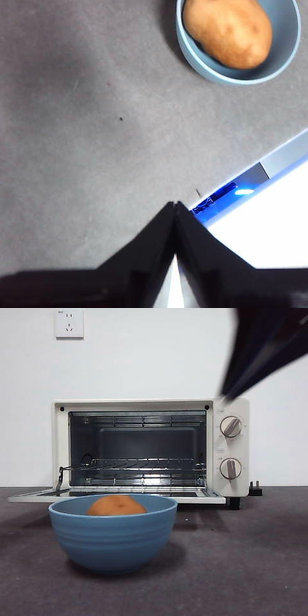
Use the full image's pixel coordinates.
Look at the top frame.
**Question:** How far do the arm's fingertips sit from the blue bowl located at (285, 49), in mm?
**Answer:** 234 mm, roughly.

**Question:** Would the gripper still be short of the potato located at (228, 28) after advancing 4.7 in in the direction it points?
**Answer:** yep

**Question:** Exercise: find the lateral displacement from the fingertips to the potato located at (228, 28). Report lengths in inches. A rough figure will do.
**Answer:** Looks like 2 in right.

